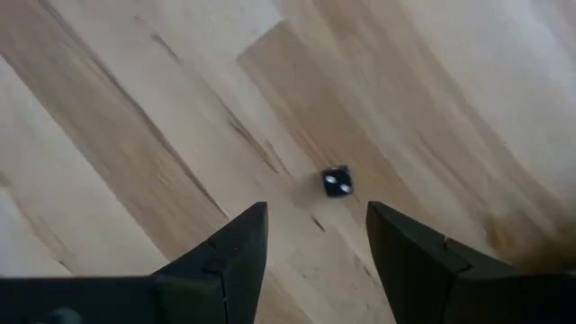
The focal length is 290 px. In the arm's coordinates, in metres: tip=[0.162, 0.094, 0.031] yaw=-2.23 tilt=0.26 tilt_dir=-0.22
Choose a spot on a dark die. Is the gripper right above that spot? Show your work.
Dark die: at (336, 183)
Going straight down, the gripper lands at: (324, 188)
Error right in the image ≈ 0.006 m
Error up in the image ≈ 0.002 m
Image right, in the arm's axes = (cos(yaw), sin(yaw)) = (cos(-2.23), sin(-2.23)) = (-0.612, -0.790)
Image up, in the arm's axes = (-sin(yaw), cos(yaw)) = (0.790, -0.612)
Move = error right × image right + error up × image up = 0.006 × (-0.612, -0.790) + 0.002 × (0.790, -0.612) = (-0.002, -0.006) m
Goal = tip + move = (0.162, 0.094) + (-0.002, -0.006) = (0.160, 0.088) m
Length of the move = √((-0.002)² + (-0.006)²) = 0.006 m
Lined up (within 0.02 m)? 0.006 < 0.02, so yes
